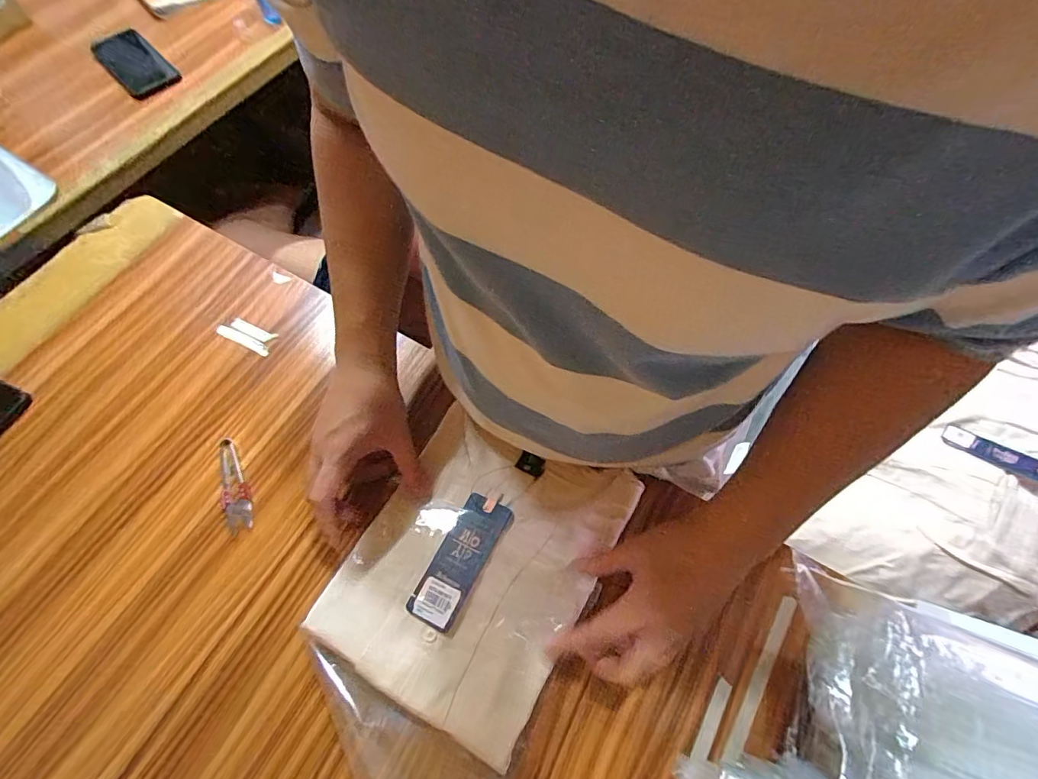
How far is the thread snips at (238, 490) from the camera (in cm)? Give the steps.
Edge pixels: (223, 438), (242, 529)
True span parallel to the image plane ≈ 9.5 cm
Span in the image = √((242 − 223)² + (529 − 438)²) = 93 px
Focal length ≈ 490 px
Depth = focal length × true span / span in the image = 490 × 9.5 / 93 = 50.1 cm
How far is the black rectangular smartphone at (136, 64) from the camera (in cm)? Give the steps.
Edge pixels: (107, 35), (162, 90)
True span parallel to the image plane ≈ 13.1 cm
Span in the image = √((162 − 107)² + (90 − 35)²) = 78 px
Depth = focal length × true span / span in the image = 490 × 13.1 / 78 = 82.3 cm
